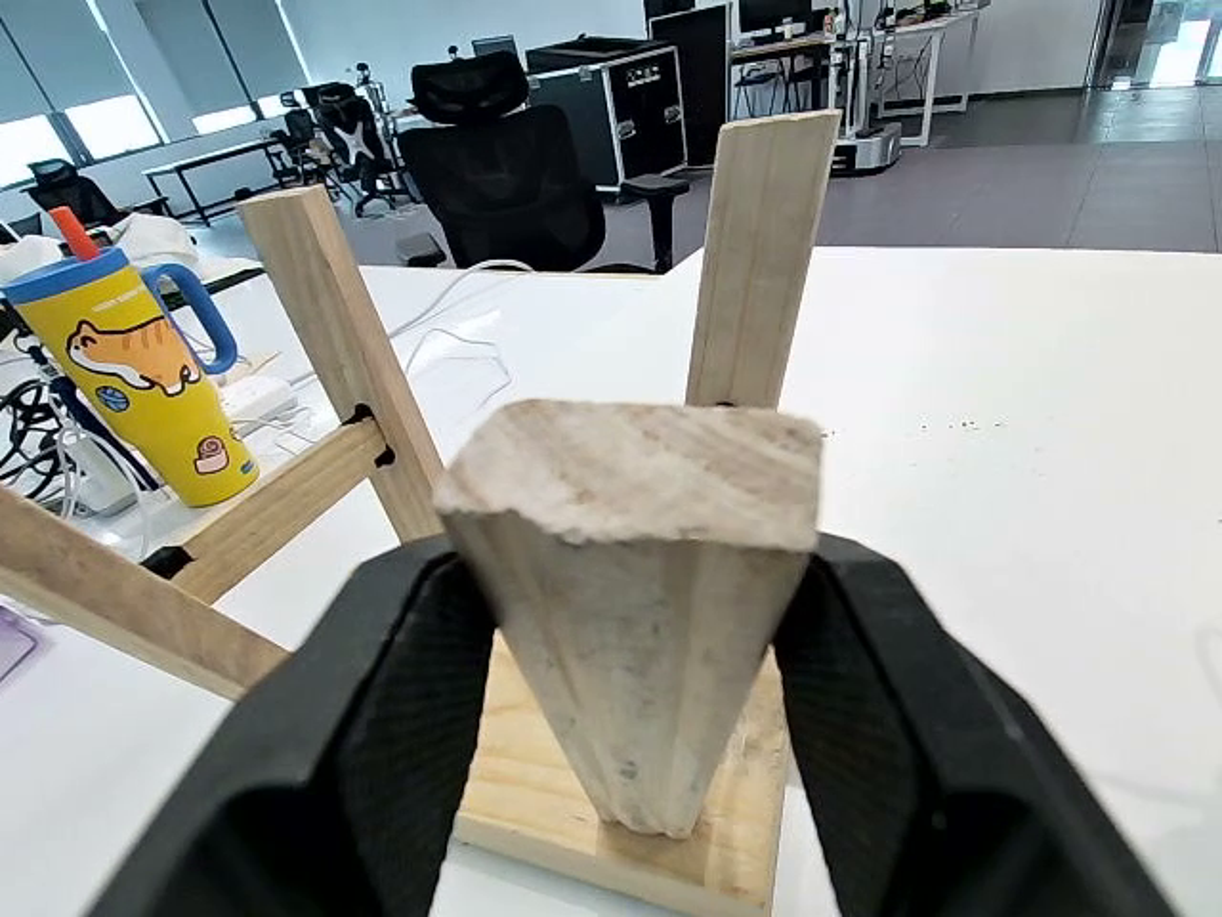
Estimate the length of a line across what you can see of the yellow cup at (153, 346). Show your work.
Actual span ≈ 13.6 cm
Opposite edges: (87, 402), (210, 301)
Span in pixels = √((210 - 87)² + (402 - 301)²) = 159 px
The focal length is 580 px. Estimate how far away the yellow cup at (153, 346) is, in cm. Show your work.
Depth = focal length × actual span / span in pixels = 580 × 13.6 / 159 = 49.6 cm
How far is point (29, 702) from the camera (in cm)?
37.4
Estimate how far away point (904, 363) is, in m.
0.495
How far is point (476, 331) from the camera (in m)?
0.743
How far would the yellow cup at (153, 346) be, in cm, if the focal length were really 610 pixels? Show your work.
Depth = focal length × actual span / span in pixels = 610 × 13.6 / 159 = 52.2 cm
